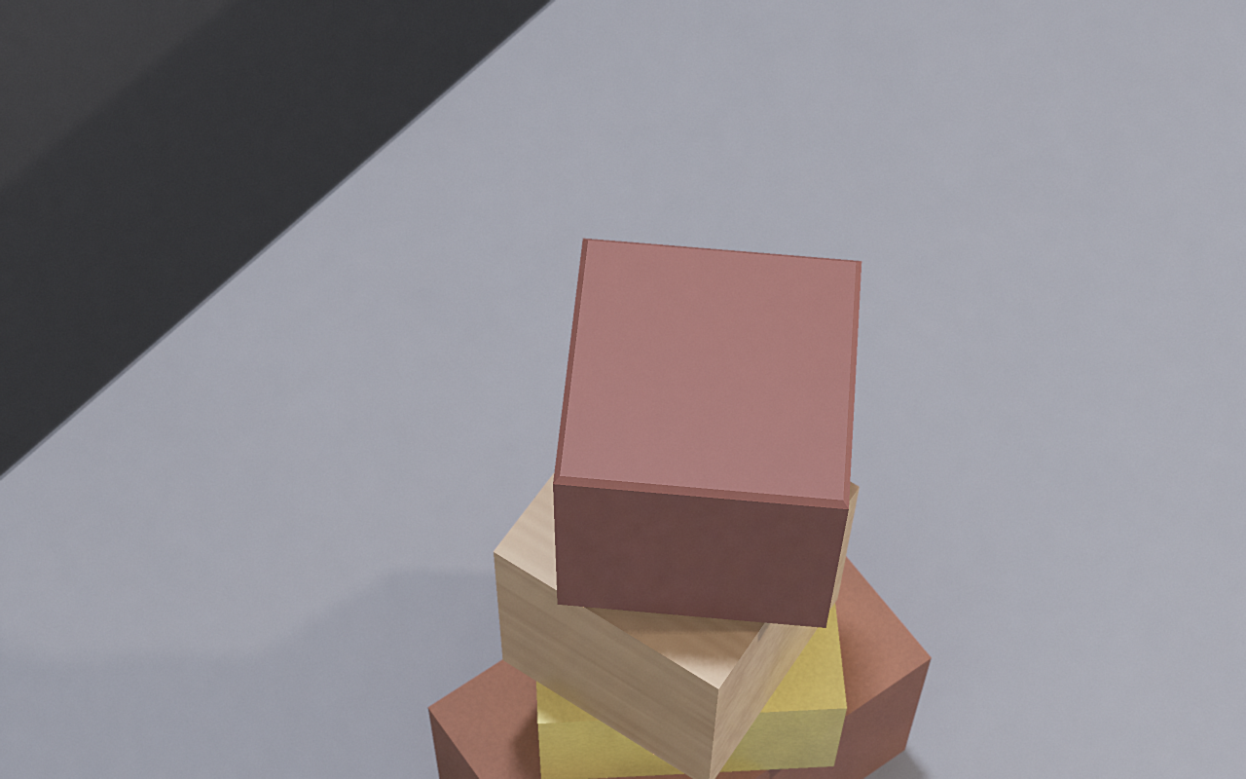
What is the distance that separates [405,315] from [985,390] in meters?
0.128

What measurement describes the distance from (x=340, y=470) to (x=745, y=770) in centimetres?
12.6

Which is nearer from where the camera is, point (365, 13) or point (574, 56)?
point (574, 56)

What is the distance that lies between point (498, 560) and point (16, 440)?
0.384 m

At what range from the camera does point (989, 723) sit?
492 millimetres

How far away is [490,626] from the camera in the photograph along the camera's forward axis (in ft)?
1.647

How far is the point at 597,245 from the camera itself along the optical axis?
363mm

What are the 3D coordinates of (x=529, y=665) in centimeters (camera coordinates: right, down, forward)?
(-1.6, 4.7, 41.4)

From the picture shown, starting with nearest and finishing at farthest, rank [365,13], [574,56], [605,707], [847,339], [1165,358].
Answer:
[847,339] → [605,707] → [1165,358] → [574,56] → [365,13]

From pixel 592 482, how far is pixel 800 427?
3.1 centimetres

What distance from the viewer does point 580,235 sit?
0.550 metres

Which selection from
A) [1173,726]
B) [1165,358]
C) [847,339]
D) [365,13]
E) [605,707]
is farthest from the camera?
[365,13]

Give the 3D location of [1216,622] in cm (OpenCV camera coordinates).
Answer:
(12.2, 4.8, 50.4)

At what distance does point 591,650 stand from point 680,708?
0.056ft

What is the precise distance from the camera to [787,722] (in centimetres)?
42.0

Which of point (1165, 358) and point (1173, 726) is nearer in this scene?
point (1173, 726)

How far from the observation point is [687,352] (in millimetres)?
353

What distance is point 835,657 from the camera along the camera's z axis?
16.55 inches

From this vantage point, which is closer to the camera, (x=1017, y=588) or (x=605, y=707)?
(x=605, y=707)

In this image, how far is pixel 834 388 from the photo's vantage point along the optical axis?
35.1cm

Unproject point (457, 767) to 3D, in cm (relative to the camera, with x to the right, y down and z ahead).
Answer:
(-3.1, 7.0, 45.1)

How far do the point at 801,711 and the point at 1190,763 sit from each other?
0.112 metres

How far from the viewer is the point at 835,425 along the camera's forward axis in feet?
1.140
